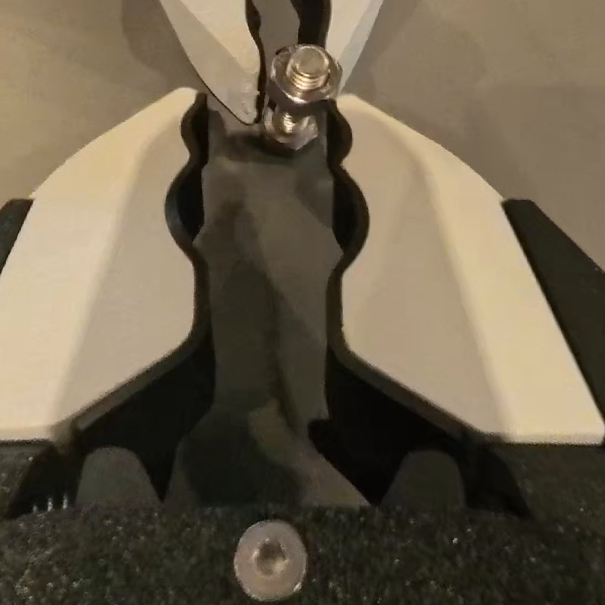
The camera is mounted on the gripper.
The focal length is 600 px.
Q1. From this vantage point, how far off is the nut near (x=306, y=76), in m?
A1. 0.133 m

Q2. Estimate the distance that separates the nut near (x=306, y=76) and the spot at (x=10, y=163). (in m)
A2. 0.081 m

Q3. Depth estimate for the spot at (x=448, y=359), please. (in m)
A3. 0.074 m

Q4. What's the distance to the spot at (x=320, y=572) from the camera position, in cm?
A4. 5.5 cm

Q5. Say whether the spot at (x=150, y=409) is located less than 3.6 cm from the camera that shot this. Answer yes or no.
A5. no

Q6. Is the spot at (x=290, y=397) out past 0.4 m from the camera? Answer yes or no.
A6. no

